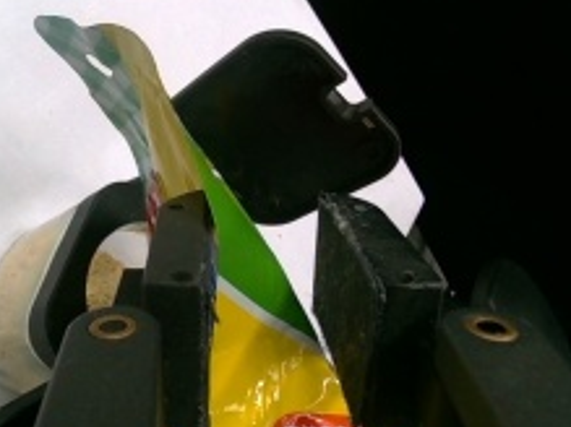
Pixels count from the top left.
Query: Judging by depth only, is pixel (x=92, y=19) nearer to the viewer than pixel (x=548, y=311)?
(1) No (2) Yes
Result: 2
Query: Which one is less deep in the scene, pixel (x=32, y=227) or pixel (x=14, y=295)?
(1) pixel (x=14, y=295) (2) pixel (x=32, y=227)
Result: 1
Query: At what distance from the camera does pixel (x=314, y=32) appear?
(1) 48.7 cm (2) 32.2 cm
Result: 1
